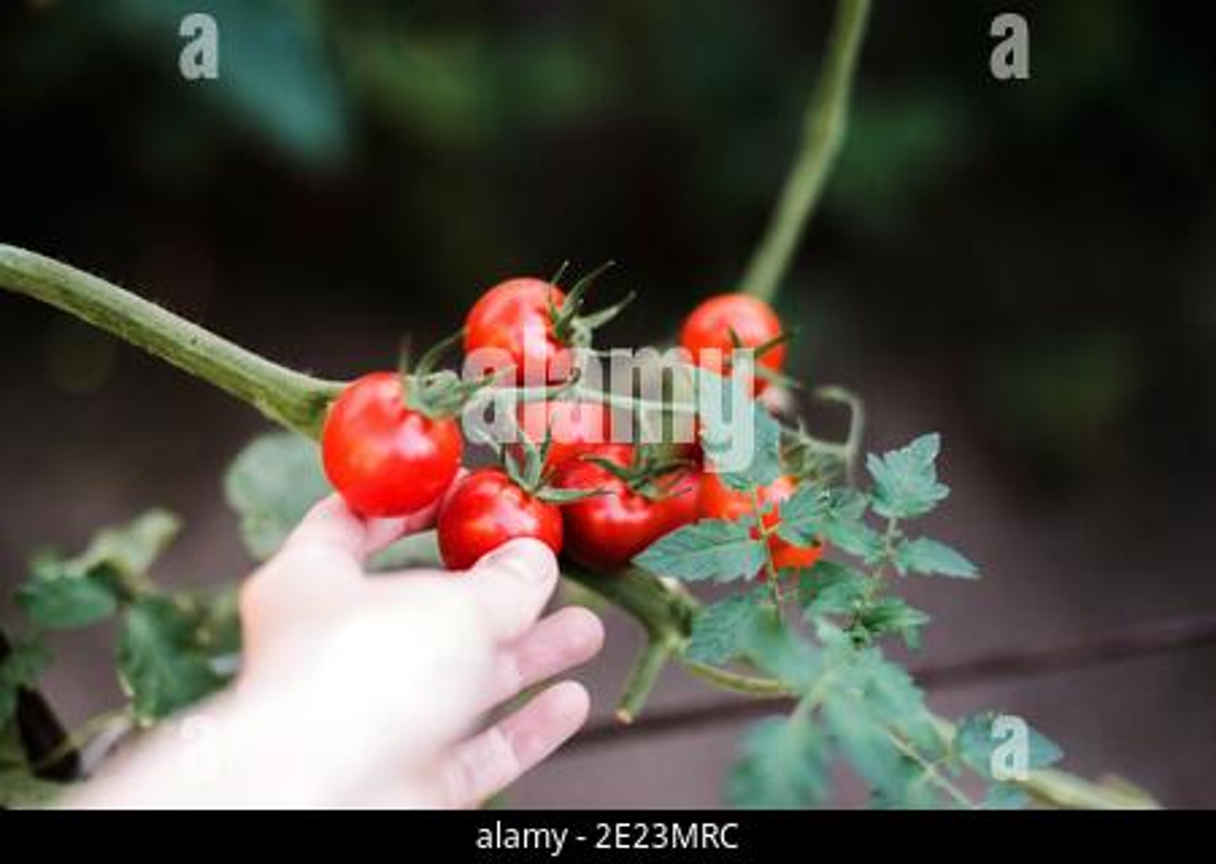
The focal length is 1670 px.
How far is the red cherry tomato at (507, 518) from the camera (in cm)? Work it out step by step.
Opposite edges: (436, 520), (563, 520)
Physical span ≈ 2.6 cm
Apparent span = 563 - 436 = 127 px
Distance = focal length × physical span / apparent span = 1670 × 2.6 / 127 = 34.2 cm
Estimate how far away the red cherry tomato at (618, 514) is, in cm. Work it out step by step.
Opposite edges: (552, 480), (701, 480)
Physical span ≈ 3.2 cm
Apparent span = 701 - 552 = 149 px
Distance = focal length × physical span / apparent span = 1670 × 3.2 / 149 = 35.9 cm
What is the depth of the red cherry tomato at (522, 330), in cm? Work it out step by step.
Opposite edges: (462, 347), (567, 348)
Physical span ≈ 2.2 cm
Apparent span = √((567 - 462)² + (348 - 347)²) = 105 px
Distance = focal length × physical span / apparent span = 1670 × 2.2 / 105 = 35.0 cm
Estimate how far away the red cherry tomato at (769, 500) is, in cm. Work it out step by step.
Opposite edges: (702, 474), (820, 557)
Physical span ≈ 3.0 cm
Apparent span = √((820 - 702)² + (557 - 474)²) = 144 px
Distance = focal length × physical span / apparent span = 1670 × 3.0 / 144 = 34.8 cm
